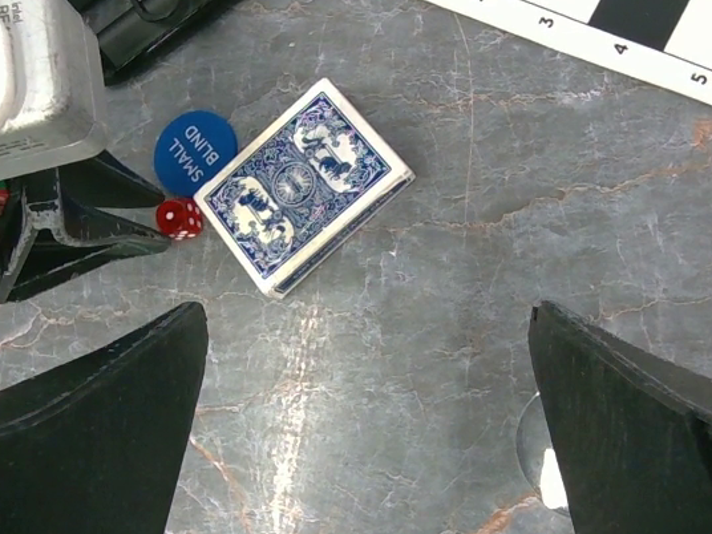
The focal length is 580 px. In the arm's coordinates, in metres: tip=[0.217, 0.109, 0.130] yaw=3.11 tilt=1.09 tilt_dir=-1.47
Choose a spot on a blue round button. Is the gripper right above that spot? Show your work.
Blue round button: at (198, 145)
Spot straight below the gripper: (432, 331)
Offset right in the image ≈ -0.124 m
Offset up in the image ≈ 0.099 m
Image right, in the arm's axes = (cos(yaw), sin(yaw)) = (cos(3.11), sin(3.11)) = (-1.000, 0.032)
Image up, in the arm's axes = (-sin(yaw), cos(yaw)) = (-0.032, -1.000)
Move = offset right × image right + offset up × image up = -0.124 × (-1.000, 0.032) + 0.099 × (-0.032, -1.000) = (0.121, -0.103) m
Goal = tip + move = (0.217, 0.109) + (0.121, -0.103) = (0.338, 0.006) m
Distance to move = √(0.121² + (-0.103)²) = 0.159 m
Lined up (within 0.02 m)? 0.159 ≥ 0.02, so no
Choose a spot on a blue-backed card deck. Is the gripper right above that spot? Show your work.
Blue-backed card deck: at (319, 172)
Spot straight below the gripper: (432, 331)
Offset right in the image ≈ -0.050 m
Offset up in the image ≈ 0.074 m
Image right, in the arm's axes = (cos(yaw), sin(yaw)) = (cos(3.11), sin(3.11)) = (-1.000, 0.032)
Image up, in the arm's axes = (-sin(yaw), cos(yaw)) = (-0.032, -1.000)
Move = offset right × image right + offset up × image up = -0.050 × (-1.000, 0.032) + 0.074 × (-0.032, -1.000) = (0.048, -0.076) m
Goal = tip + move = (0.217, 0.109) + (0.048, -0.076) = (0.265, 0.033) m
Distance to move = √(0.048² + (-0.076)²) = 0.090 m
Lined up (within 0.02 m)? 0.090 ≥ 0.02, so no
